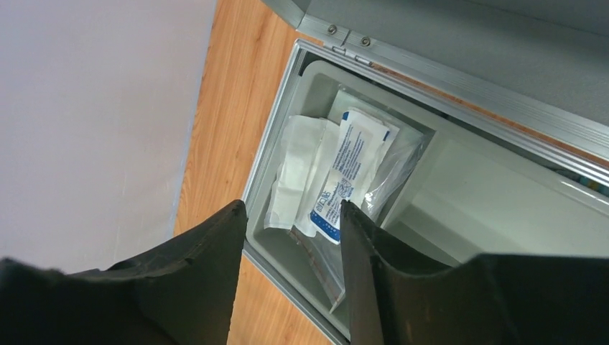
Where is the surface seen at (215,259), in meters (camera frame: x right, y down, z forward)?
(-0.027, 0.029, 0.099)

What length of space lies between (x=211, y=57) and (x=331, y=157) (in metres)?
0.28

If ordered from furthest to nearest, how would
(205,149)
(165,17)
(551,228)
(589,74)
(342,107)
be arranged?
(205,149) → (165,17) → (342,107) → (551,228) → (589,74)

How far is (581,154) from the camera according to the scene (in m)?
0.12

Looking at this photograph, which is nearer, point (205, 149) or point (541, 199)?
point (541, 199)

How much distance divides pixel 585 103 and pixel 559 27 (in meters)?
0.03

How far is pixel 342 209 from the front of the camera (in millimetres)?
129

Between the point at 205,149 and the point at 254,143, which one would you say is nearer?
the point at 254,143

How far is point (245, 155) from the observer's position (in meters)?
0.39

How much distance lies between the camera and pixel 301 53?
0.599ft

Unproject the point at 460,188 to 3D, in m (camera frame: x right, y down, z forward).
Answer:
(0.090, 0.010, 0.173)

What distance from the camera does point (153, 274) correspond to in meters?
0.06

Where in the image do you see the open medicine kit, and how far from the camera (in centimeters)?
[269, 143], 20.5 centimeters

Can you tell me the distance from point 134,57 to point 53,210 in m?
0.20

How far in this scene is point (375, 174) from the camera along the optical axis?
0.19m

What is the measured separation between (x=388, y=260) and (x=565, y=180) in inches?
3.75

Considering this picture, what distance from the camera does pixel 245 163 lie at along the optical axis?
394 millimetres

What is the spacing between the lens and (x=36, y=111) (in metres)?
0.30
